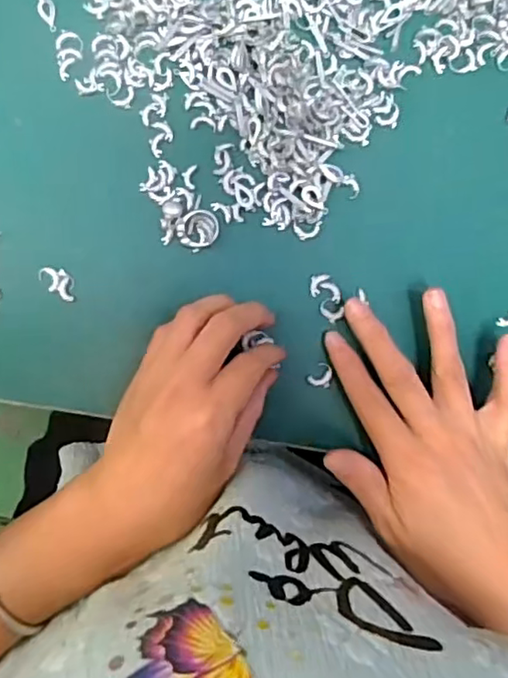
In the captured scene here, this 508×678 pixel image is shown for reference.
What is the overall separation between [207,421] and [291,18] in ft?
0.740

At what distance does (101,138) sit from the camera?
317 mm

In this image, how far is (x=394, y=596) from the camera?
0.801 ft

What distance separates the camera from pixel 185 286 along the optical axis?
331 mm

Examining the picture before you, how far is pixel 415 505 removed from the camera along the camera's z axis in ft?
1.033

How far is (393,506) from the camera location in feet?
1.042

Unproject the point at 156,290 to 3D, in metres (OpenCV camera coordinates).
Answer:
(-0.056, -0.028, 0.328)

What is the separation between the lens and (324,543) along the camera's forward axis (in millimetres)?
284

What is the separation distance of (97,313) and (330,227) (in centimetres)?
13.9

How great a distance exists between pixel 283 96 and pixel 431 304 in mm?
137

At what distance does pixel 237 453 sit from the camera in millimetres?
312

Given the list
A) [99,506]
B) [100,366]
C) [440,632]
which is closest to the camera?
[440,632]

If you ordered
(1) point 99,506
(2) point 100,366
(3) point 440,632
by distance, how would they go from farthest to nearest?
1. (2) point 100,366
2. (1) point 99,506
3. (3) point 440,632

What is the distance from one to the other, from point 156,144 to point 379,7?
14.7cm

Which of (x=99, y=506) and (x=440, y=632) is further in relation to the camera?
(x=99, y=506)

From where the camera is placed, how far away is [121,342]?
0.326 m

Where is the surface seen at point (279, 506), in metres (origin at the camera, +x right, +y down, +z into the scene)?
(0.011, 0.081, 0.310)

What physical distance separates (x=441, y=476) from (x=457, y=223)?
14.0 cm

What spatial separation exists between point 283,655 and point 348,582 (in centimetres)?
6.1

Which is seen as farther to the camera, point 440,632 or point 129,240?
point 129,240

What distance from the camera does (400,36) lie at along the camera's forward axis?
1.101ft

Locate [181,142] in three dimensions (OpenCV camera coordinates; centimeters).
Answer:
(-4.1, -11.1, 32.4)

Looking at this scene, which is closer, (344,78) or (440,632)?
(440,632)
